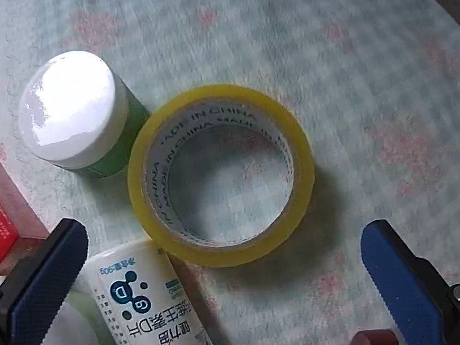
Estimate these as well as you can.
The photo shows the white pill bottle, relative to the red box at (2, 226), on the right.
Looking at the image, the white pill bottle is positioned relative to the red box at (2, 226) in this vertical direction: down.
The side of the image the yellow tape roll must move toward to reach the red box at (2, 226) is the left.
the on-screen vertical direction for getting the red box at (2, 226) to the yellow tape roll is up
